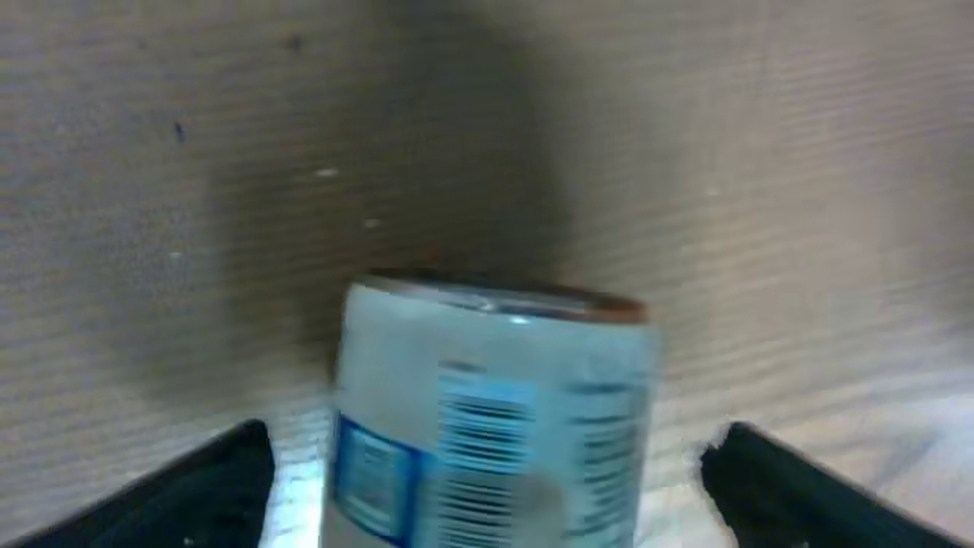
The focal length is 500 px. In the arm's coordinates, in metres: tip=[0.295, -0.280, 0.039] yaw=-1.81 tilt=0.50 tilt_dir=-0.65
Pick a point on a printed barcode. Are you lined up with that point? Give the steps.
Printed barcode: pixel (486, 426)
Spot straight below the gripper: (486, 449)
Gap right in the image ≈ -0.004 m
Gap up in the image ≈ 0.009 m
Image right, in the arm's axes = (cos(yaw), sin(yaw)) = (cos(-1.81), sin(-1.81)) = (-0.237, -0.972)
Image up, in the arm's axes = (-sin(yaw), cos(yaw)) = (0.972, -0.237)
Move = gap right × image right + gap up × image up = -0.004 × (-0.237, -0.972) + 0.009 × (0.972, -0.237) = (0.010, 0.002) m
New position = tip + move = (0.295, -0.280) + (0.010, 0.002) = (0.305, -0.278) m
Distance to move = √(0.010² + 0.002²) = 0.010 m
Lined up (within 0.02 m)? 0.010 < 0.02, so yes
